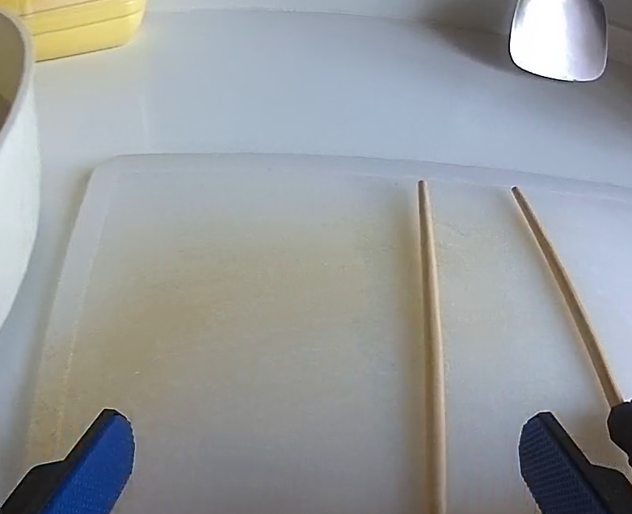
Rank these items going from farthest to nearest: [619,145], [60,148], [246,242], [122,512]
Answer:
[619,145], [60,148], [246,242], [122,512]

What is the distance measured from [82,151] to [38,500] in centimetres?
22.2

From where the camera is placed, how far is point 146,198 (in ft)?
0.72

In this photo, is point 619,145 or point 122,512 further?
point 619,145

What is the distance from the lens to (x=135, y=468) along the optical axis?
0.15m

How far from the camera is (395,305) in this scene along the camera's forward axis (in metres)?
0.20

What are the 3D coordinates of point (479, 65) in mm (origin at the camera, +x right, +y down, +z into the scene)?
(128, -152, 356)

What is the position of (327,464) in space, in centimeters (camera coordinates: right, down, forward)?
(0.4, 7.0, 15.7)

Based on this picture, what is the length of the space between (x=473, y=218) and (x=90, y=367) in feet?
0.60

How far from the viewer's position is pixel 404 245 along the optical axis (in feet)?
0.71

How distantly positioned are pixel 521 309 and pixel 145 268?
0.16m

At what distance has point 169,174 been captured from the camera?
0.755 feet

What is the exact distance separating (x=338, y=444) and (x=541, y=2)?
1.120 ft

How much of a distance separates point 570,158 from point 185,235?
0.820ft

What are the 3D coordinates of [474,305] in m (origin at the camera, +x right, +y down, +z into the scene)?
(0.067, 0.020, 0.202)

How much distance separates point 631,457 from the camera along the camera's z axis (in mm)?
148

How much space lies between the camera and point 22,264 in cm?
18.3

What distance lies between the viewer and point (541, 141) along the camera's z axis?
0.30m

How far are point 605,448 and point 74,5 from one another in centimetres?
39.1

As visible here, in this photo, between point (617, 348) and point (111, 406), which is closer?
point (111, 406)

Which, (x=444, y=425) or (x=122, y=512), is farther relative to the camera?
(x=444, y=425)

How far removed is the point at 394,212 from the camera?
23.0 centimetres

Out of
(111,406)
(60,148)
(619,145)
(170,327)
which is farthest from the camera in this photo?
(619,145)
